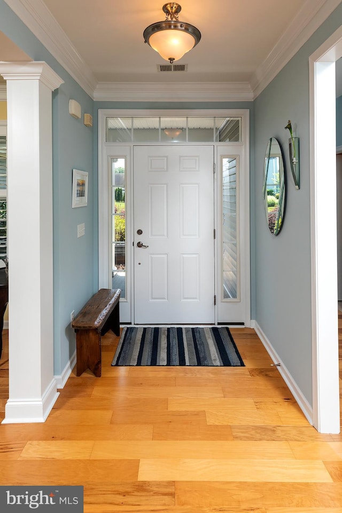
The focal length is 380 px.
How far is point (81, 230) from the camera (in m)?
3.50
